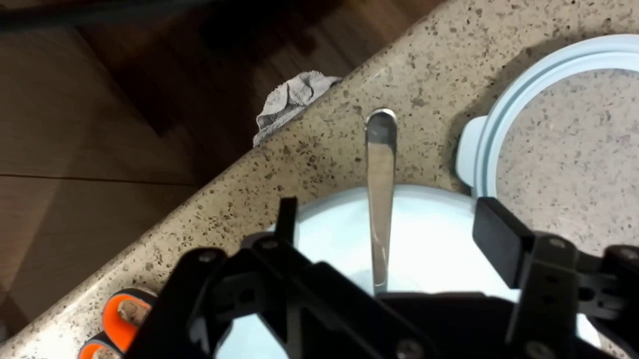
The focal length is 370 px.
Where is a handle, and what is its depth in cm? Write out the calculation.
Pixel: (471, 133)
Endpoints: (463, 182), (475, 118)
Span in the image = sqrt((475 - 463)^2 + (182 - 118)^2) = 65 px
Real span ≈ 4.2 cm
Distance = focal length * real span / span in the image = 370 * 4.2 / 65 = 23.9 cm
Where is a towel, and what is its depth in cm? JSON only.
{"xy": [293, 95], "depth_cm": 33.8}
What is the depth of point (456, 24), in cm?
25.2
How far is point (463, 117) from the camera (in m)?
0.249
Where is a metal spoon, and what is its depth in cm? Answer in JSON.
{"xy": [380, 242], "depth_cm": 16.7}
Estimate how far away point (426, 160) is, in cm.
24.8
